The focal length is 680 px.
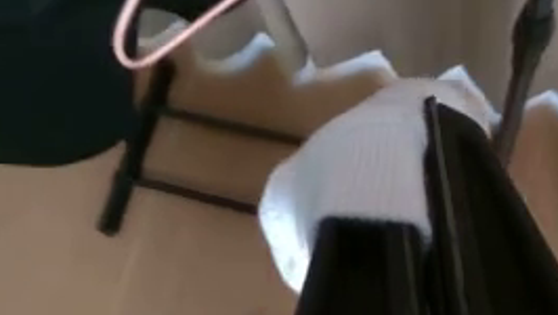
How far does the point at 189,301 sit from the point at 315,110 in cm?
46.9

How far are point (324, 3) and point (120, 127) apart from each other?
47.4cm

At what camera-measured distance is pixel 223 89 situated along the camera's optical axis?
4.973ft

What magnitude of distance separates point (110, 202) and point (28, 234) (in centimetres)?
19.1

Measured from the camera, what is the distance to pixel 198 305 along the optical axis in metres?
1.39

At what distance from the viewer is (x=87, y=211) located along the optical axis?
150.9 centimetres

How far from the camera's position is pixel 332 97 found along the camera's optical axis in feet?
4.79

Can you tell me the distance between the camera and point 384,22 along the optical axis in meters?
1.14

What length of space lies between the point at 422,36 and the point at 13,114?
728 mm

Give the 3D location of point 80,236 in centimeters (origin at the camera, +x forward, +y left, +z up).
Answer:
(149.0, 41.0, -16.5)

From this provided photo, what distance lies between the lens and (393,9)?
1.07 m

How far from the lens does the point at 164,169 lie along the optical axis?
149.4cm

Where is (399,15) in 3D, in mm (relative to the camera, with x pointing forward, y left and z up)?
(1096, -199, 232)

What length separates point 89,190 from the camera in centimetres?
152.4

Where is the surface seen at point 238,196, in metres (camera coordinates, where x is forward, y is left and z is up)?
(1.432, 0.080, -0.080)

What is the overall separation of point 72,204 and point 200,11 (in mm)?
832

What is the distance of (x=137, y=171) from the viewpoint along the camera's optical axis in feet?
4.94
